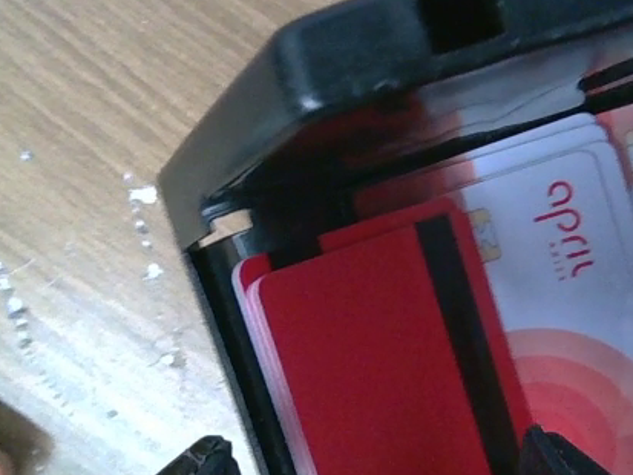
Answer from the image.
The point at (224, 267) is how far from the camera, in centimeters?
I'd say 10.2 cm.
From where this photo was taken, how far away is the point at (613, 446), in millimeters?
Close to 114 mm.
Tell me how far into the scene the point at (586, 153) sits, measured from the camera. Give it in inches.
The depth is 4.3 in.
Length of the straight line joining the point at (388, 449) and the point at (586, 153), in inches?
Straight line: 2.6 in.
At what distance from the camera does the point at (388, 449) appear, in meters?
0.097 m from the camera.
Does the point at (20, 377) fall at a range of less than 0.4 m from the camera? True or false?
True.
